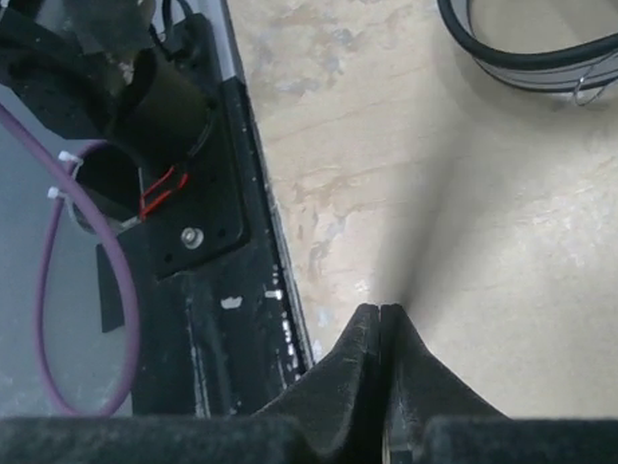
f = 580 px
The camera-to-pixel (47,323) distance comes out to 41.9 cm.
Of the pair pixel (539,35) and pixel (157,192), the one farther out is pixel (157,192).
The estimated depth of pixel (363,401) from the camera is 8.3 cm.
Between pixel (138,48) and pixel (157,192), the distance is 10.5 cm.
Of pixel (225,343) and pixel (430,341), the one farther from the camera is pixel (225,343).
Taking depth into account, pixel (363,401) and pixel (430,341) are 21.7 cm apart.
